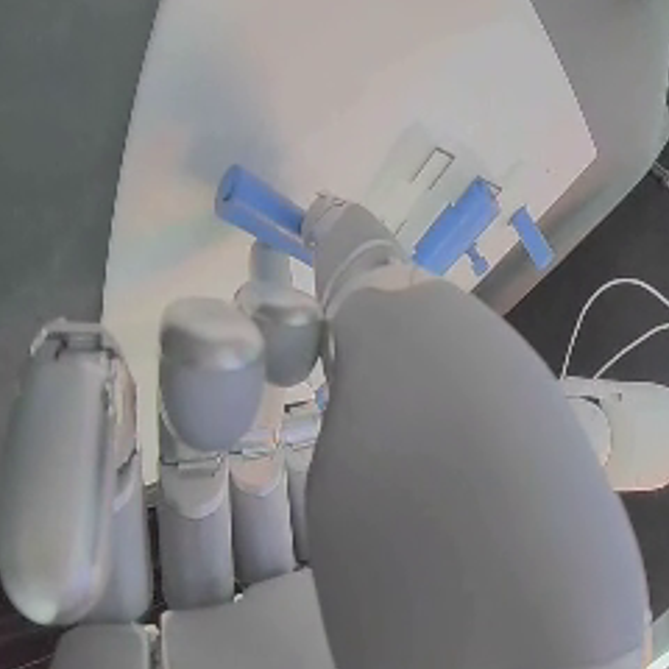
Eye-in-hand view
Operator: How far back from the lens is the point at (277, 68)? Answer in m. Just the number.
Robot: 0.101
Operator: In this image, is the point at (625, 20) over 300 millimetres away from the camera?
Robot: no
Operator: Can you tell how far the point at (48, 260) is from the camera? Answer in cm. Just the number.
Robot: 10.5
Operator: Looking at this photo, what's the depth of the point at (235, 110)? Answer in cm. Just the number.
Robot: 10.4
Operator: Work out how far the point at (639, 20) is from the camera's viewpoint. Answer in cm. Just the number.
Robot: 16.7
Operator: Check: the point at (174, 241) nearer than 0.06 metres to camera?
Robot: no
